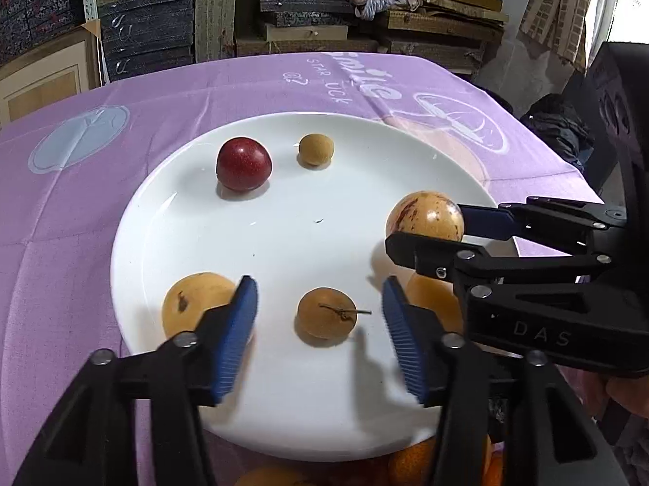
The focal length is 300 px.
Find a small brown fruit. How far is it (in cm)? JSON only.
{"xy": [316, 148], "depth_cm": 23.8}
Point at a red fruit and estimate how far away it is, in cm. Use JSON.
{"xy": [244, 171], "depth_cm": 20.1}
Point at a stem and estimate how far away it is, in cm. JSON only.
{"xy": [343, 312], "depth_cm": 12.9}
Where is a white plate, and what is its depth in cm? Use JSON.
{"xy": [299, 236], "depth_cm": 19.8}
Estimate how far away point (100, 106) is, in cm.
34.5
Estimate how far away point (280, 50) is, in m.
1.10
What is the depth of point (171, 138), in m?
0.29
